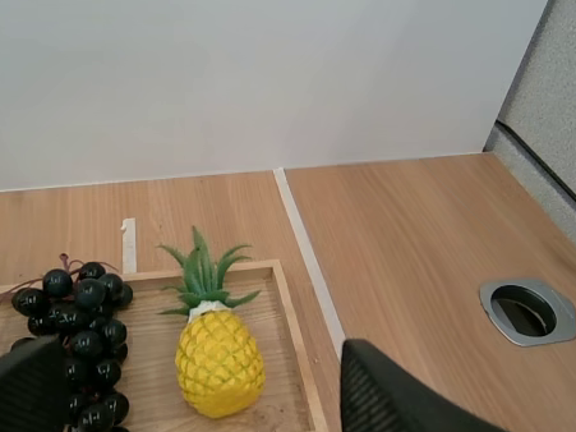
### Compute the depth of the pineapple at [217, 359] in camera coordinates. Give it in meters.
Depth: 0.306 m.

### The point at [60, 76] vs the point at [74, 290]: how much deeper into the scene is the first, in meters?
It's 0.090 m farther away.

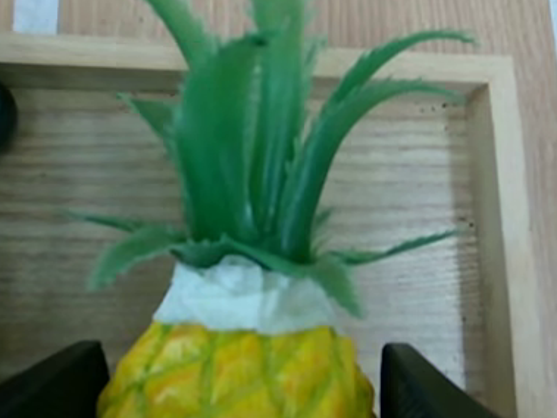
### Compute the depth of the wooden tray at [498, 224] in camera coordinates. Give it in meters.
Depth: 0.141 m.

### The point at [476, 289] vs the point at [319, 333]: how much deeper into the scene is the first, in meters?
It's 0.051 m farther away.

